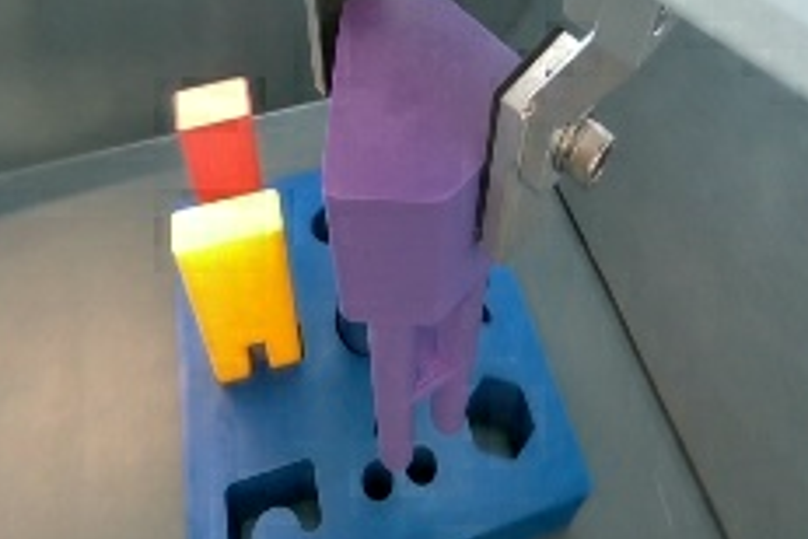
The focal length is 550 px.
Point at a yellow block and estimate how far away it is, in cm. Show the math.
Position in the image: (232, 253)
Edge pixels: (220, 200), (252, 343)
Span in pixels = √((252 − 220)² + (343 − 200)²) = 147 px
Real span ≈ 7.5 cm
Depth = focal length × real span / span in pixels = 550 × 7.5 / 147 = 28.1 cm
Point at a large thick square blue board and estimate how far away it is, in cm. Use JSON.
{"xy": [253, 446], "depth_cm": 32.1}
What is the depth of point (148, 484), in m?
0.357
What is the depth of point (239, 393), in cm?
33.7
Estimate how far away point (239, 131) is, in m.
0.313
